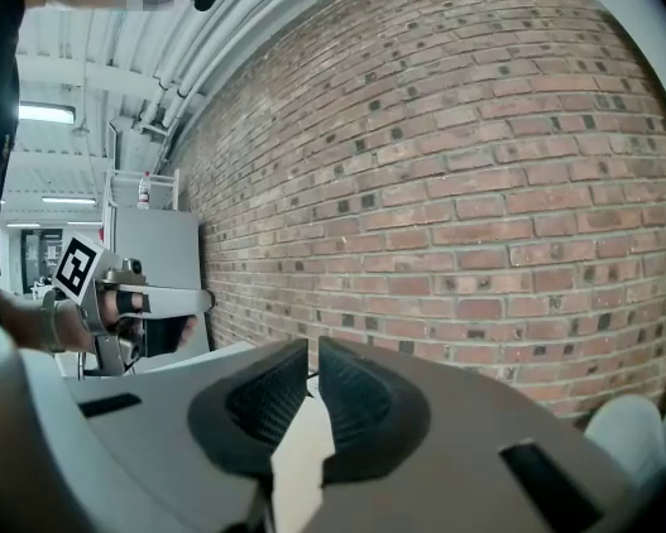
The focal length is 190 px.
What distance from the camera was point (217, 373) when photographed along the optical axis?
6.7 centimetres

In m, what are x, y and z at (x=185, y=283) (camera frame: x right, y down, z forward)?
(-0.923, 0.127, 1.005)

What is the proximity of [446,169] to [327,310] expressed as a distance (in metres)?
0.55

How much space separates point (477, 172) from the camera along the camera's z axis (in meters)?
0.38

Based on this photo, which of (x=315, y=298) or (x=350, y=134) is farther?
(x=315, y=298)

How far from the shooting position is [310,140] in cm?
61.4

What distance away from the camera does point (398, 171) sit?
479mm

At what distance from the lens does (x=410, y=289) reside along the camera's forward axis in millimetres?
505

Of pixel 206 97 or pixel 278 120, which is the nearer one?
pixel 278 120

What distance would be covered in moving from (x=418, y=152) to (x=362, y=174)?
17.4cm

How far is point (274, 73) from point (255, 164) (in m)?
0.52

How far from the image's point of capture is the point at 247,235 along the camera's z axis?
0.86 metres

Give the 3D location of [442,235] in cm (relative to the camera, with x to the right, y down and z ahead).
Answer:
(27.5, -7.2, 44.6)

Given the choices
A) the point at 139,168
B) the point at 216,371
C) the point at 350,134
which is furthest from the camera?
the point at 139,168

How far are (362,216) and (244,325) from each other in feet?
2.73

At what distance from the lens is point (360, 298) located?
58.5cm

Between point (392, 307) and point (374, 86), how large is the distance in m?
0.69

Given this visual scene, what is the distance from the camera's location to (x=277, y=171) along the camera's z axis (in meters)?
0.71

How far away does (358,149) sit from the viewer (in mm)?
528

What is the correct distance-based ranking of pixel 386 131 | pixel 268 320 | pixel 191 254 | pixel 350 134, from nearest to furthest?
pixel 386 131 → pixel 350 134 → pixel 268 320 → pixel 191 254

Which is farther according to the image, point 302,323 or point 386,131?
point 302,323

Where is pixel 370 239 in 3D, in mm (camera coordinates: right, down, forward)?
(110, -77, 548)

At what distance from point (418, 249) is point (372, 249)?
12.9cm
